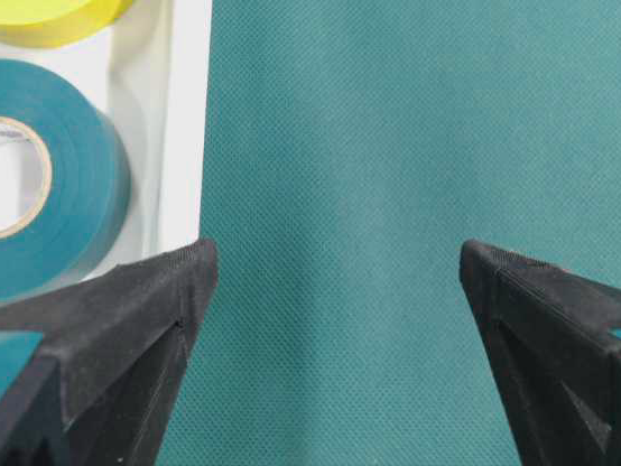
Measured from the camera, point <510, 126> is 22.6cm away.
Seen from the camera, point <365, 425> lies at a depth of 21.4cm.
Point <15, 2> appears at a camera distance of 21.5cm.
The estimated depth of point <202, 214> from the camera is 22.5cm.
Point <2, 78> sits 21.3cm from the camera.
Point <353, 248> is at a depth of 22.2cm.
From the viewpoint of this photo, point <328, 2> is 23.5cm away.
